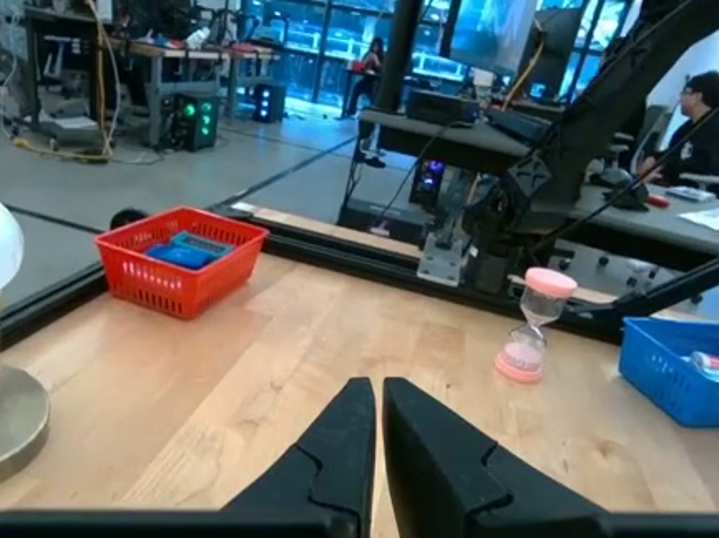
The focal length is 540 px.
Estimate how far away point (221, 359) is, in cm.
44.6
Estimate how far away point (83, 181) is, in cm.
342.5
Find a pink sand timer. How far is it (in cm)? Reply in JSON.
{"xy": [550, 286], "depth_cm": 46.4}
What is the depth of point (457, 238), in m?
0.74
